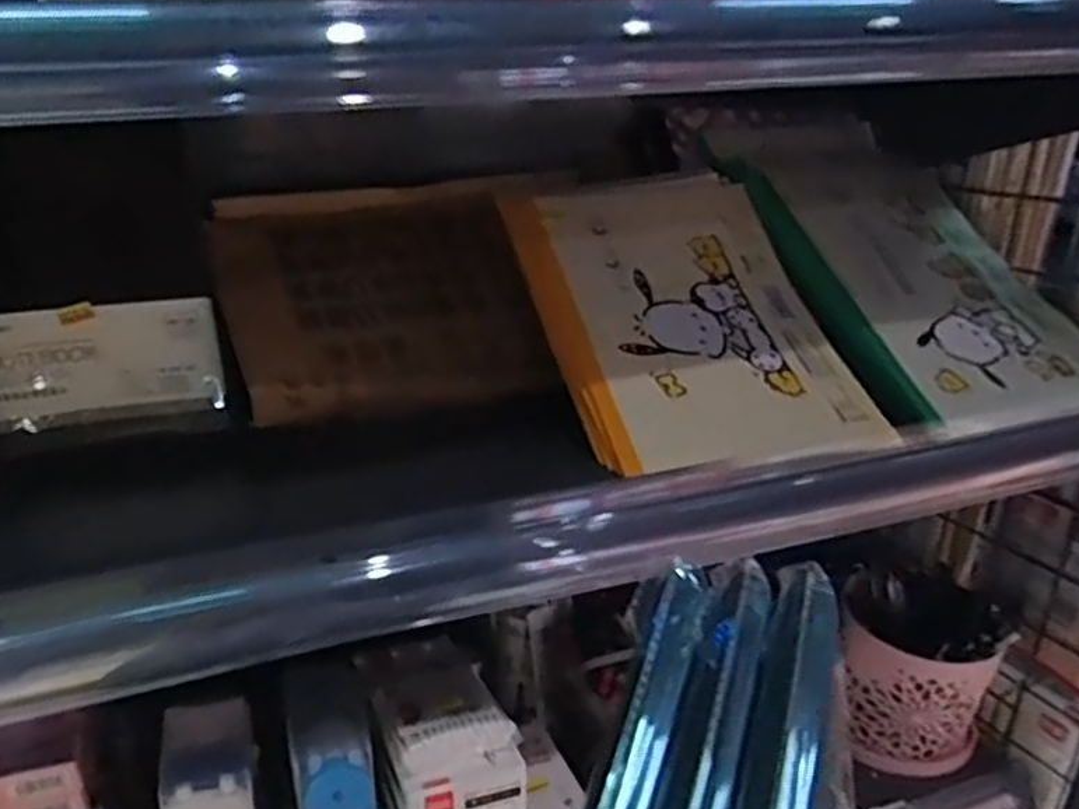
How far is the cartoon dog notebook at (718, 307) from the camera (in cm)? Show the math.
Edges: (501, 200), (896, 442)
Physical span ≈ 32.1 cm
Apparent span = √((896 − 501)² + (442 − 200)²) = 463 px
Focal length ≈ 870 px
Distance = focal length × physical span ÷ apparent span = 870 × 32.1 ÷ 463 = 60.3 cm
